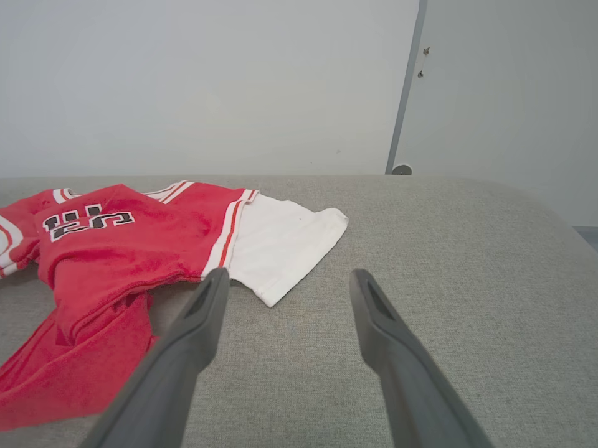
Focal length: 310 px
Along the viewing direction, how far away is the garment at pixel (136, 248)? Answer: approx. 9 inches
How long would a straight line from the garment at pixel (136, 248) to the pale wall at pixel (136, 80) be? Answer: approx. 17 inches
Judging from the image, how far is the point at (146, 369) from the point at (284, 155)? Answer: approx. 22 inches
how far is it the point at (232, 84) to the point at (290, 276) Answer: approx. 16 inches
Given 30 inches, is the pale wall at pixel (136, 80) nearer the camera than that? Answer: yep
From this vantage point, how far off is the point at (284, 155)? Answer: approx. 24 inches
